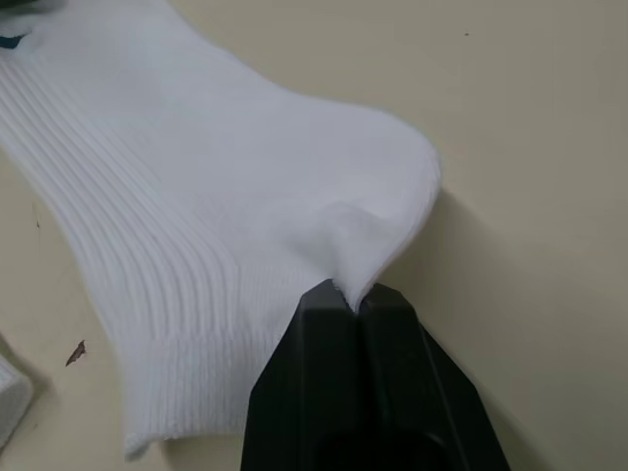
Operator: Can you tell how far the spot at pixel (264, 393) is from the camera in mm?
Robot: I'd say 62 mm.
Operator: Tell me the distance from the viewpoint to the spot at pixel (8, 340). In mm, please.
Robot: Maybe 127 mm.
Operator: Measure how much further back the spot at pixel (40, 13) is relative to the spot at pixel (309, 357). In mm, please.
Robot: Just about 102 mm.
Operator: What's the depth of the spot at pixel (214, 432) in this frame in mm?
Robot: Roughly 85 mm from the viewpoint.
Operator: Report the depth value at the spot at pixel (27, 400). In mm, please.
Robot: Looks like 119 mm.
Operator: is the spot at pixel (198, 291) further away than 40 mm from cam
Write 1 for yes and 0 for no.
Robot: 1
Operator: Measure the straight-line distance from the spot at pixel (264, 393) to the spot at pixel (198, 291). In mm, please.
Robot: That's roughly 45 mm.
